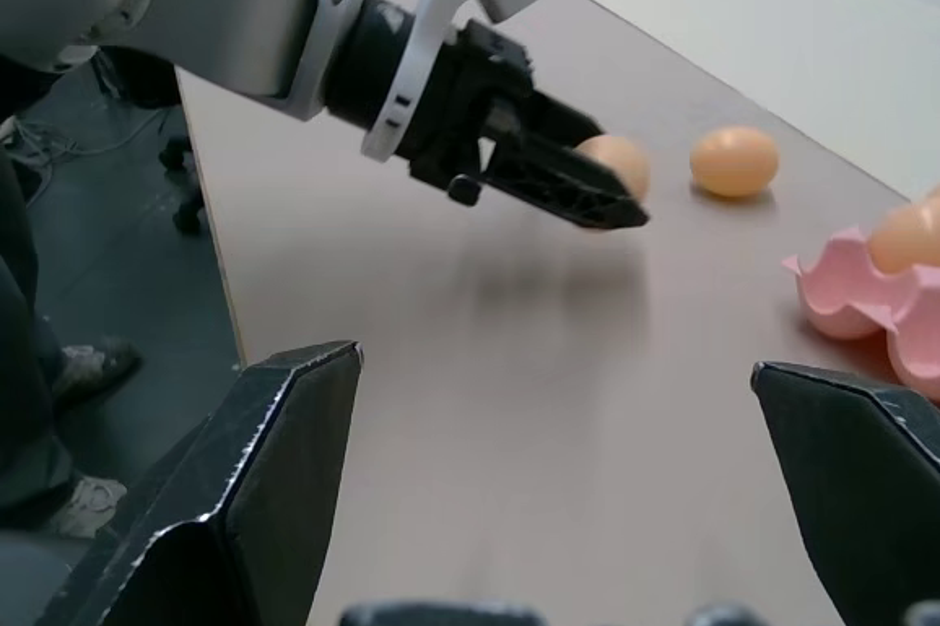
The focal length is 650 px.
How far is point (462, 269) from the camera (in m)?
0.318
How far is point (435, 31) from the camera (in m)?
0.233
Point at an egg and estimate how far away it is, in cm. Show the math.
Pixel: (735, 161)
Edges: (691, 162), (778, 162)
Apparent size = 778 - 691 = 87 px
Real size ≈ 4.8 cm
Distance from the camera = focal length · real size / apparent size = 650 · 4.8 / 87 = 35.9 cm
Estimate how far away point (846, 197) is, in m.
0.388
